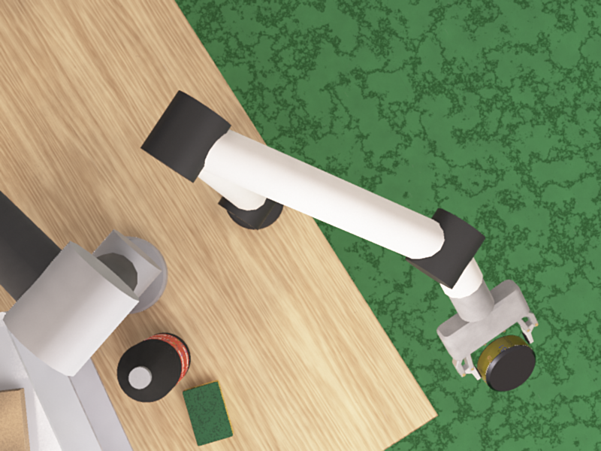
how far is it the can near column 506, row 363 to the sponge near column 208, row 413
Answer:
0.51 m.
The bottle near column 153, row 367 vs the sponge near column 208, row 413, which is nearer the lens?
Answer:
The bottle.
Do you think the spot at column 515, row 296 or the spot at column 194, row 395 is closer to the camera?
Answer:
The spot at column 515, row 296.
how far is it the spot at column 91, row 379 to the bottle near column 153, row 367
Answer:
0.30 m.
Please report the distance between the lens and the can near column 506, row 363.
Answer:
1.60 m.
Quick check: how far is the spot at column 28, row 170 from the spot at column 67, row 315?
Answer:
0.77 m.
